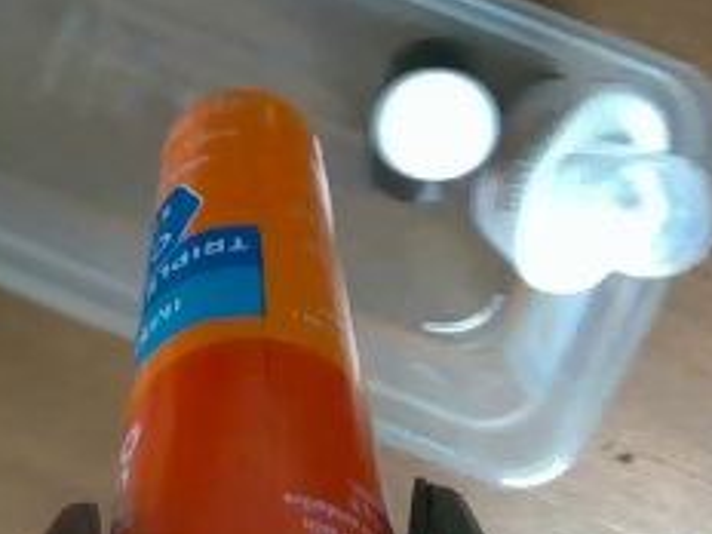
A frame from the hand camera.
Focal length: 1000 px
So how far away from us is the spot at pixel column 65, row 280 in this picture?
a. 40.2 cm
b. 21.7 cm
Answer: a
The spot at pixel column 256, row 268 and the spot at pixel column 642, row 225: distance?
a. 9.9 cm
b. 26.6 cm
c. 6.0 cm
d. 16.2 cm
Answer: d
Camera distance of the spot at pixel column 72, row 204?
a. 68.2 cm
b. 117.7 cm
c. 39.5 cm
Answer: c
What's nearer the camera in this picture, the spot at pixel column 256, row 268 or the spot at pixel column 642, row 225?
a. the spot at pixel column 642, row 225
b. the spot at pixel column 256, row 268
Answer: b
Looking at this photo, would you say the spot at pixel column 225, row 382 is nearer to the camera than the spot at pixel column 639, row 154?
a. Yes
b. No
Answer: a
